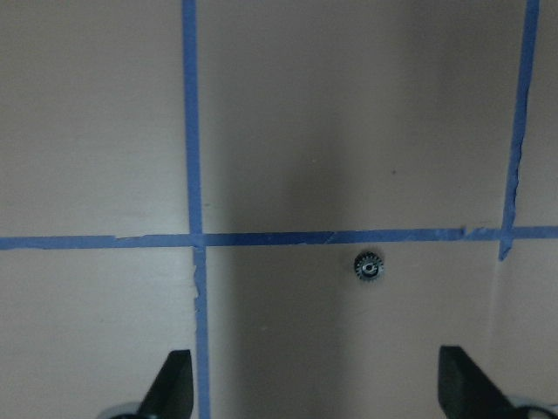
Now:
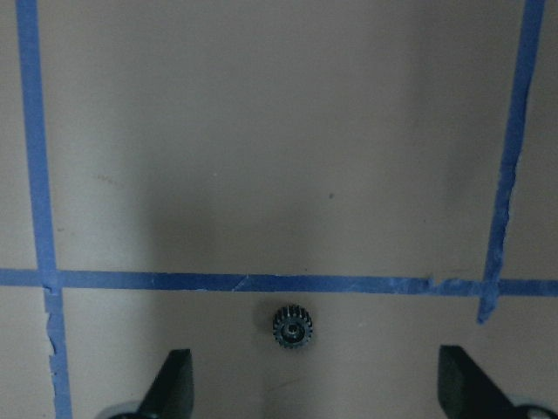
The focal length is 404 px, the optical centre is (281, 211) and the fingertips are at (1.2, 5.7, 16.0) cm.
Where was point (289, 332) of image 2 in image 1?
[366, 270]
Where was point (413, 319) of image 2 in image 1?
[453, 259]
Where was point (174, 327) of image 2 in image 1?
[283, 272]
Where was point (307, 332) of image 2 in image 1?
[379, 269]
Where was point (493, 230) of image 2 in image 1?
[508, 192]
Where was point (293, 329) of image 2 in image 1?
[369, 268]
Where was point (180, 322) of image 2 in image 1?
[287, 268]
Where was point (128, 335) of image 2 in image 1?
[251, 280]
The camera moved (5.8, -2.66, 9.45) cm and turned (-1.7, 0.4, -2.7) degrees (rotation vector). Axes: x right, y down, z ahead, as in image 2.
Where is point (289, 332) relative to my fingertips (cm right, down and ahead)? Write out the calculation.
In image 1: (366, 270)
Lens distortion: small
Without the rotation = (366, 270) rotated by (1.7, -0.4, 2.7) degrees = (360, 262)
Disparity in x = 360 - 289 = 71 px
Pixels from centre = 360 - 281 = 79 px
Depth = (focal length * move right - pixels from centre * move ahead) / disparity = (404 * 5.8 - 79 * 9.45) / 71 = (2343.2 - 746.55) / 71 = 1596.65 / 71 = 22.5 cm
Right of the camera = (x - centre x) * depth / focal length = (289 - 281) * 22.5 / 404 = 0.4 cm
Down from the camera = (y - centre y) * depth / focal length = (332 - 211) * 22.5 / 404 = 6.7 cm
From the fingertips = (right, down, depth) - fingertips = (0.4, 6.7, 22.5) - (1.2, 5.7, 16.0) = (-0.8, 1.0, 6.5) cm
Between the fingers? no
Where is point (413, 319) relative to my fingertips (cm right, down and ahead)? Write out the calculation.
In image 1: (453, 259)
Lens distortion: small
Without the rotation = (453, 259) rotated by (1.7, -0.4, 2.7) degrees = (447, 255)
Disparity in y = 255 - 319 = -64 px
Pixels from centre = 255 - 211 = 44 px
Depth = (focal length * move down - pixels from centre * move ahead) / disparity = (404 * (-2.66) - 44 * 9.45) / (-64) = (-1074.64 - 415.8) / (-64) = -1490.44 / (-64) = 23.3 cm
Right of the camera = (x - centre x) * depth / focal length = (413 - 281) * 23.3 / 404 = 7.6 cm
Down from the camera = (y - centre y) * depth / focal length = (319 - 211) * 23.3 / 404 = 6.2 cm
From the fingertips = (right, down, depth) - fingertips = (7.6, 6.2, 23.3) - (1.2, 5.7, 16.0) = (6.4, 0.5, 7.3) cm
Between the fingers? no
